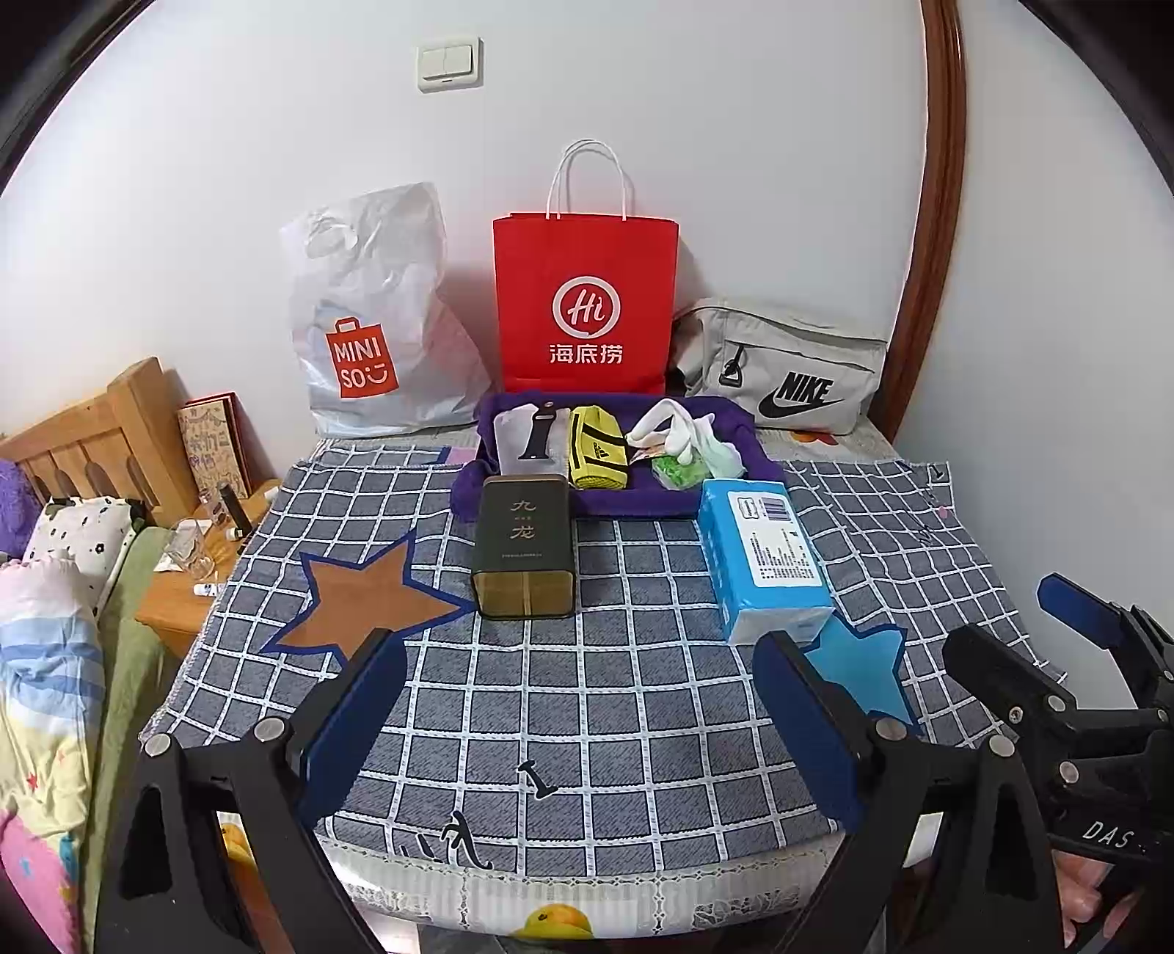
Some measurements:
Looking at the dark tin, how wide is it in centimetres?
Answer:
8.0 cm.
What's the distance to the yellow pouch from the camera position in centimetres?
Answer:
49.0 cm.
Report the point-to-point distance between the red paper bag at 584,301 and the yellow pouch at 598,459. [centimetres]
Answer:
21.0 cm.
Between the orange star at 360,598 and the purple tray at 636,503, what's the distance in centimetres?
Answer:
28.1 cm.
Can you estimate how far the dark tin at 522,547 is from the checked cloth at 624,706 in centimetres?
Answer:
14.4 cm.
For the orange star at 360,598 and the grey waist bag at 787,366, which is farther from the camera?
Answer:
The grey waist bag.
